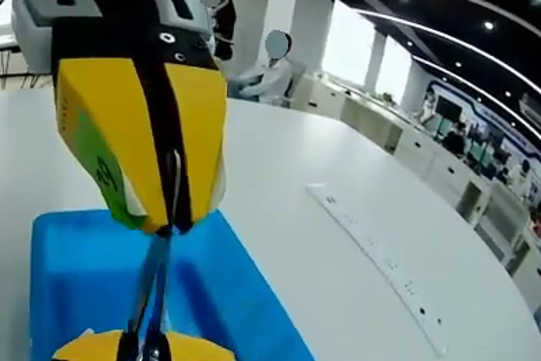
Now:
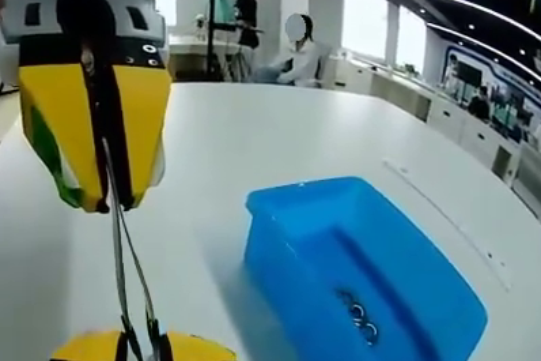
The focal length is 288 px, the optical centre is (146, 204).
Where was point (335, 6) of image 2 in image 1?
[319, 28]
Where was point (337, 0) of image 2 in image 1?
[323, 23]
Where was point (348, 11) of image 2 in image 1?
[332, 35]
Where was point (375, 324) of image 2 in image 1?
out of view
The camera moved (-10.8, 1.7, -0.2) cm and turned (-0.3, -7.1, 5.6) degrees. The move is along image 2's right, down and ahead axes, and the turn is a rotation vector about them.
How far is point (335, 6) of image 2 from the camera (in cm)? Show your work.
Same point in image 1: (319, 28)
Lens distortion: too large to triangulate
Estimated depth ≈ 279.7 cm
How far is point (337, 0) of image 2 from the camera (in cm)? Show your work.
Same point in image 1: (323, 23)
Lens distortion: too large to triangulate
Estimated depth ≈ 274.0 cm
